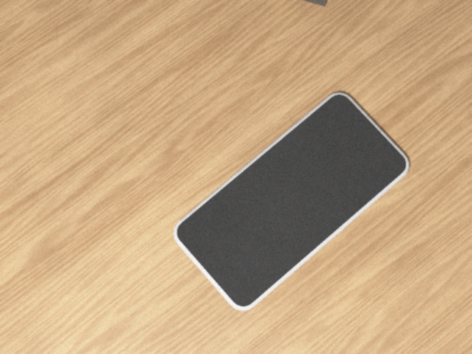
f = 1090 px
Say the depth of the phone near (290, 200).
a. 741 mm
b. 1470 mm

a. 741 mm

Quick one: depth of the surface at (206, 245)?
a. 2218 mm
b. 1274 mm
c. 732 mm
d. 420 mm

c. 732 mm

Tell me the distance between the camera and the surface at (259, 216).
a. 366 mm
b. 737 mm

b. 737 mm

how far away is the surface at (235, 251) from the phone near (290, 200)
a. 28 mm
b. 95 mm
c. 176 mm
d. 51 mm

d. 51 mm

